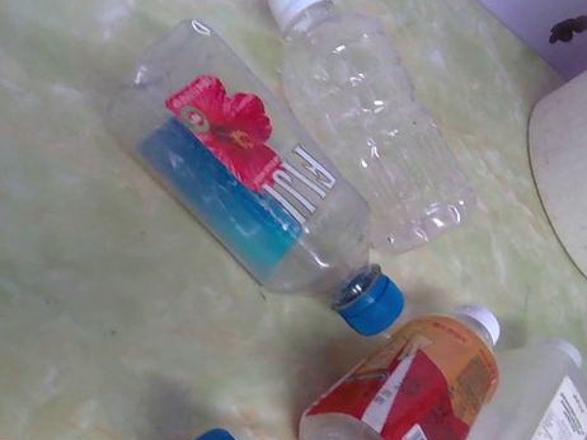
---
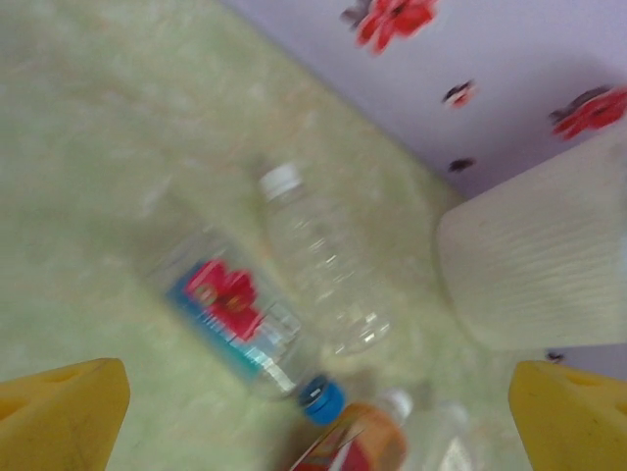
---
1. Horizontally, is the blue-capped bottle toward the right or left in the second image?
left
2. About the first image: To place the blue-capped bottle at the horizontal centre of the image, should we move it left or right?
right
